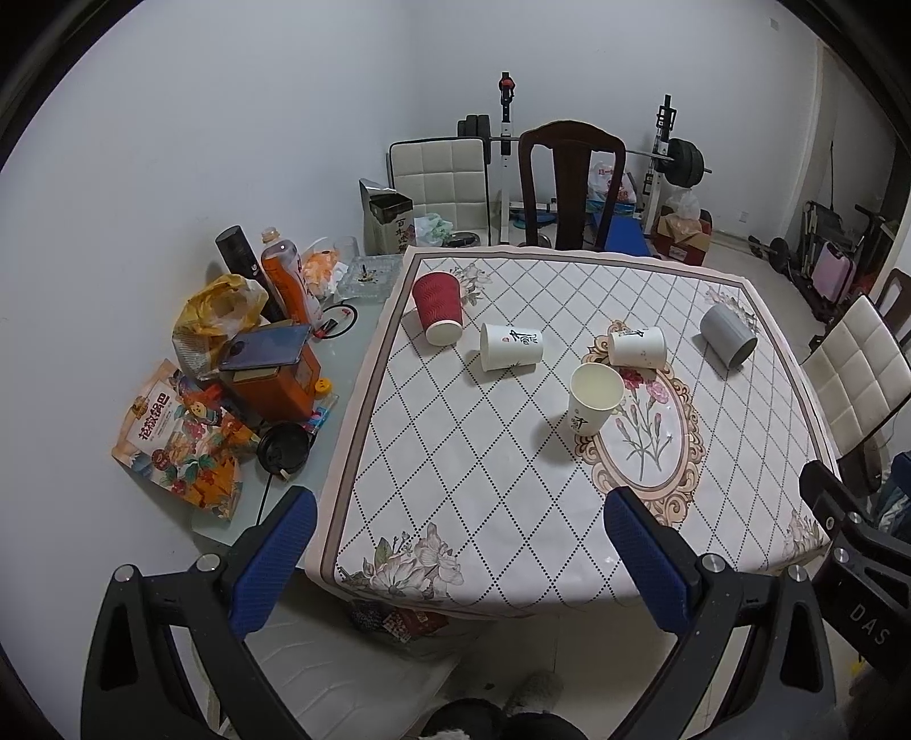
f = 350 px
the red cup located at <438, 291> width: 7.3cm
the grey cup located at <722, 327> distance from the red cup located at <438, 291>: 52.1cm
